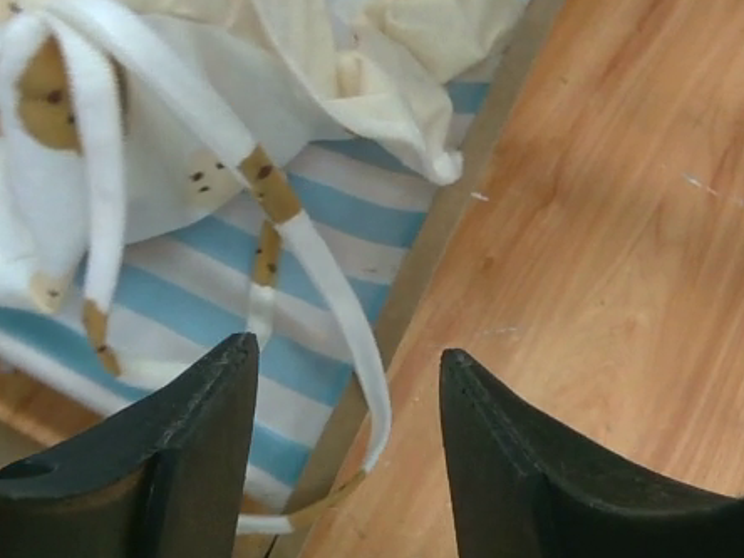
> From the wrist camera, does the blue-and-white striped mattress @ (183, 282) show up left or right of the gripper? Tell me briefly.
Left for the blue-and-white striped mattress.
> Forward distance along the gripper's pointing direction, fingertips to the blue-and-white striped mattress? A rough figure will do. Tell me briefly.
Roughly 107 millimetres.
